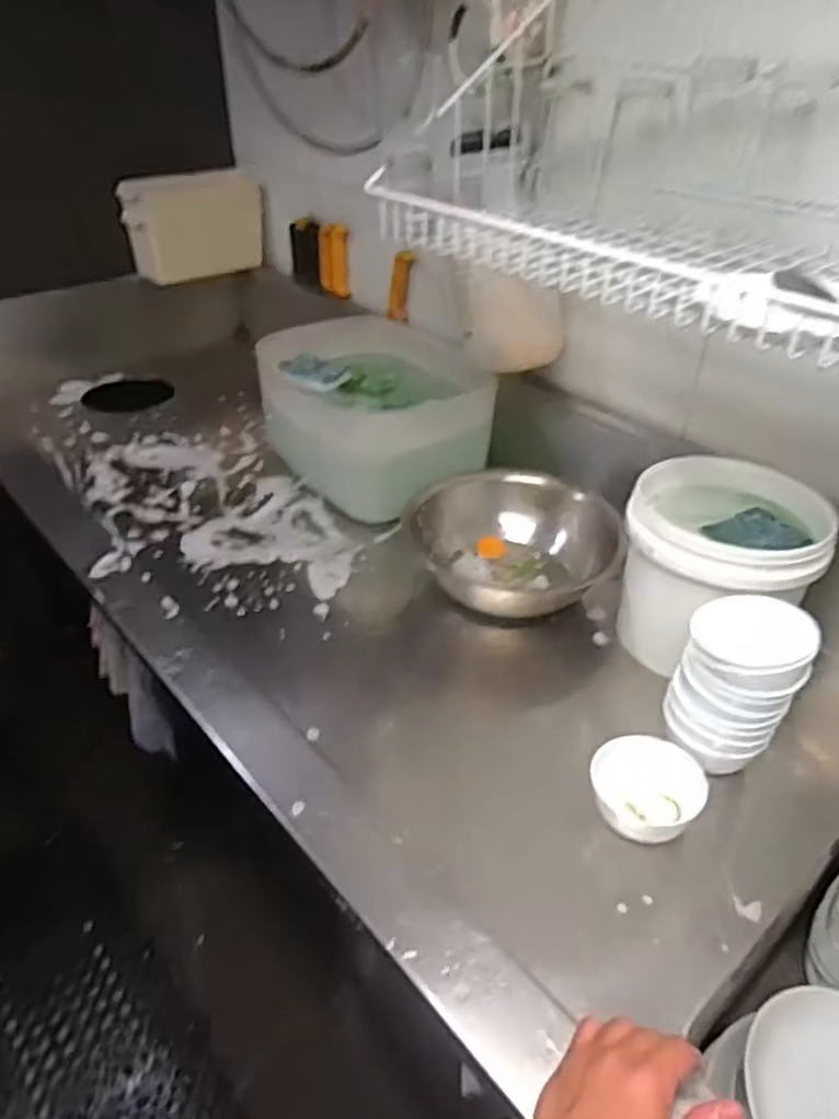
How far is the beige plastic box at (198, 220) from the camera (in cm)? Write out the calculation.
Edges: (121, 221), (262, 221)
True size ≈ 29.9 cm
Size in pixels = 262 - 121 = 141 px
Focal length ≈ 750 px
Distance = focal length * true size / size in pixels = 750 * 29.9 / 141 = 159.0 cm
